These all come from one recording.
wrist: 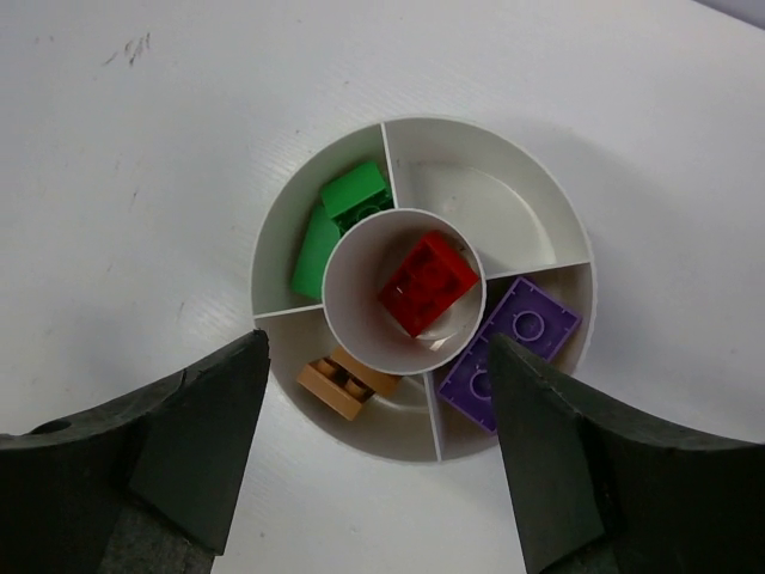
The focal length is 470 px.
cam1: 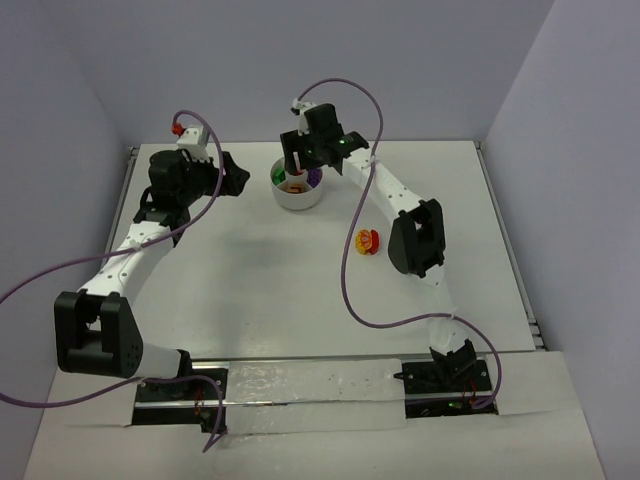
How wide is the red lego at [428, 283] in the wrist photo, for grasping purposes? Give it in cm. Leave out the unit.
2.8
